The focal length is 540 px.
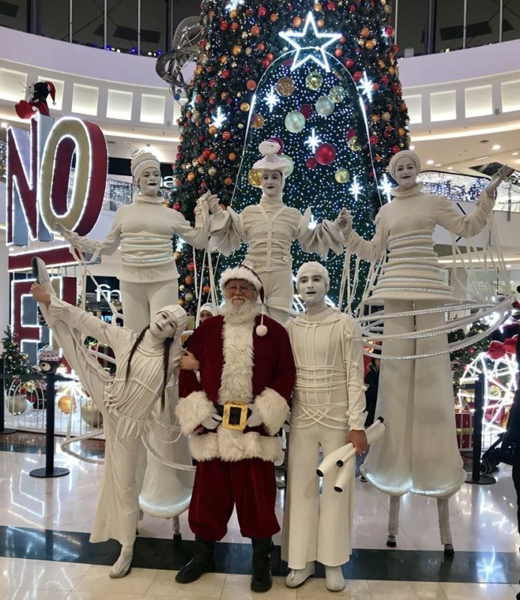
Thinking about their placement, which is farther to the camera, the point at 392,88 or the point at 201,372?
the point at 392,88

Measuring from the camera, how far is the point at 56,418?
25.2 ft

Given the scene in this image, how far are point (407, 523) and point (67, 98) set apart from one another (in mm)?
14542

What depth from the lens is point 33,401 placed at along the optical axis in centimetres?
852

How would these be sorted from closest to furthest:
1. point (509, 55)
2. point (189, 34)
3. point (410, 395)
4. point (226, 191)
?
point (410, 395) < point (226, 191) < point (189, 34) < point (509, 55)

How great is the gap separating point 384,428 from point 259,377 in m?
0.89

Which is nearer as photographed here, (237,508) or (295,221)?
(237,508)

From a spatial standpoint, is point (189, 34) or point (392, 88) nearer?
point (392, 88)

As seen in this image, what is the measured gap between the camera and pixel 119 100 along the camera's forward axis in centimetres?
1600

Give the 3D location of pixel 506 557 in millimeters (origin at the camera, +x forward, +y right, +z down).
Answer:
(3387, 1544, 1617)

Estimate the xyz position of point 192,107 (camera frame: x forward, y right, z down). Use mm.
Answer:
(6039, -756, -2153)

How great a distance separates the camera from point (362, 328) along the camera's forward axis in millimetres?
3664

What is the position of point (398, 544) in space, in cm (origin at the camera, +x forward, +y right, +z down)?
(356, 91, 162)

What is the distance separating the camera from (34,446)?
6.03 m

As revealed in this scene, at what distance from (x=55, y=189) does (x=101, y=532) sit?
4196mm

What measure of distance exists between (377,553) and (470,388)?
2.72m

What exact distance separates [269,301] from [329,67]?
307 centimetres

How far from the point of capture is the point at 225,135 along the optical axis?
5594mm

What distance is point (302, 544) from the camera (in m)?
2.95

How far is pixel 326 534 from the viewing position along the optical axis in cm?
294

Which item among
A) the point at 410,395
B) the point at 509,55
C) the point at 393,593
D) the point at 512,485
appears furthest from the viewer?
the point at 509,55

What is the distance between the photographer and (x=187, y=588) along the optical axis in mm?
2947

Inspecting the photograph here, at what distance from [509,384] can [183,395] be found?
433cm
